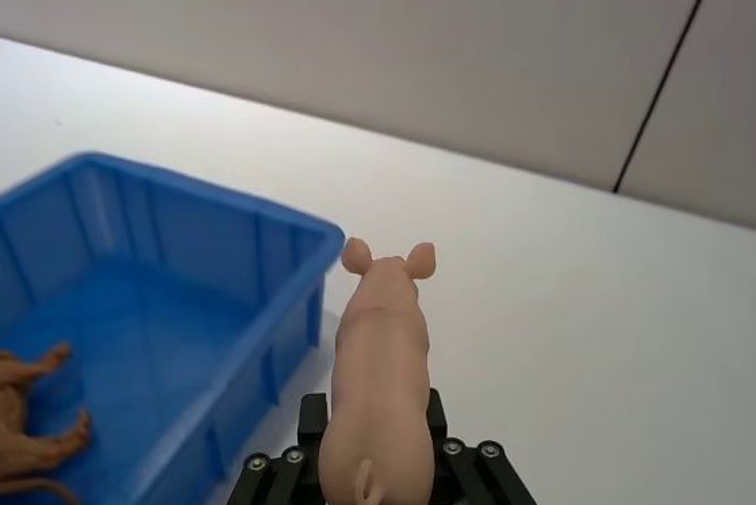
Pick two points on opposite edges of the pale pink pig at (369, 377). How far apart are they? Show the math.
Actual size: about 2.7 cm
Edge pixels: (332, 376), (428, 381)
Apparent size = sqrt((428 - 332)^2 + (381 - 376)^2) = 96 px
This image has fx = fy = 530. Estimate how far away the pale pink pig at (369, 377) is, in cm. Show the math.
Distance from the camera = focal length * actual size / apparent size = 530 * 2.7 / 96 = 14.9 cm
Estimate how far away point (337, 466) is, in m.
0.131
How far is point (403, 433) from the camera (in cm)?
13.5
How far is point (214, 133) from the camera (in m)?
0.507
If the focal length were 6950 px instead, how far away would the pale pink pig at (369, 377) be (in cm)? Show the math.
Distance from the camera = focal length * actual size / apparent size = 6950 * 2.7 / 96 = 195.5 cm
